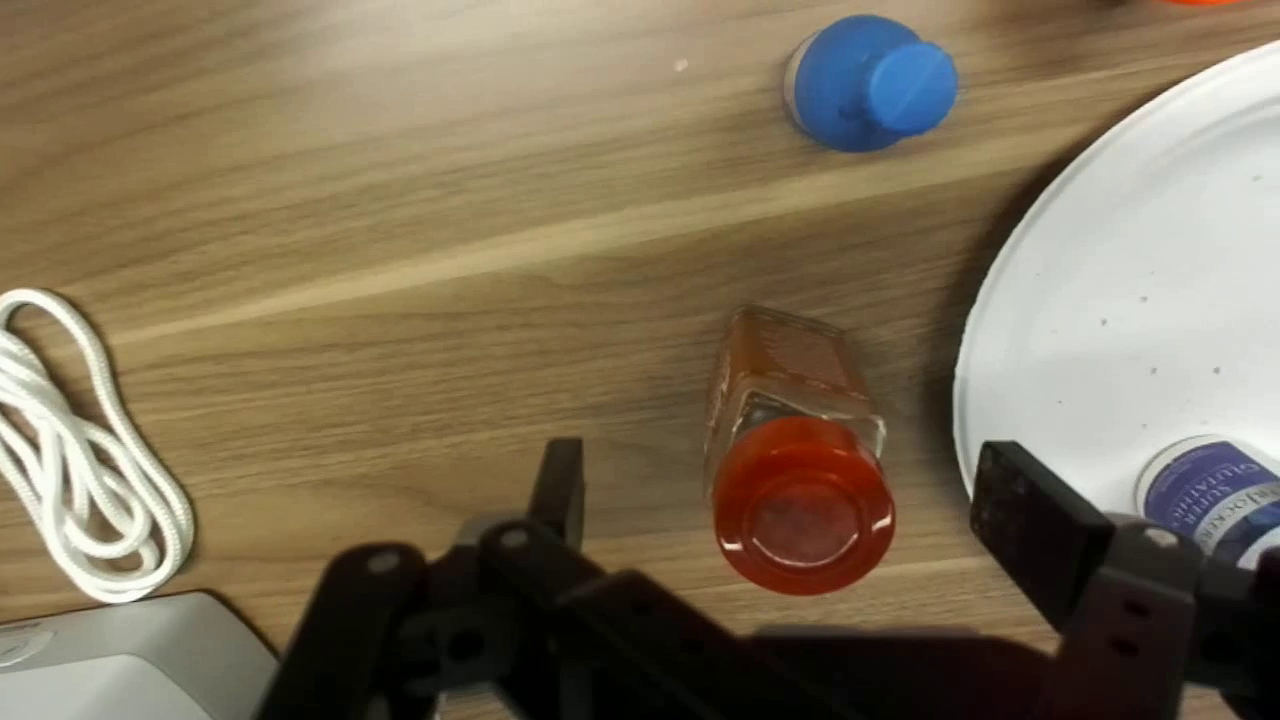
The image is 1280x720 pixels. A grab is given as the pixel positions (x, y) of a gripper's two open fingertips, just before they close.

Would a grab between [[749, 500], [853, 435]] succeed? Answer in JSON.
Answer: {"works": false, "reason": "too_narrow"}

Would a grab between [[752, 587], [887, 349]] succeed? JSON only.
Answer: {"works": true}

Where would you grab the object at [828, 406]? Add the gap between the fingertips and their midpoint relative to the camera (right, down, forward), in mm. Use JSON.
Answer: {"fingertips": [[673, 435], [910, 497]], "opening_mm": 68, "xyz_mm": [41, 28, 203]}

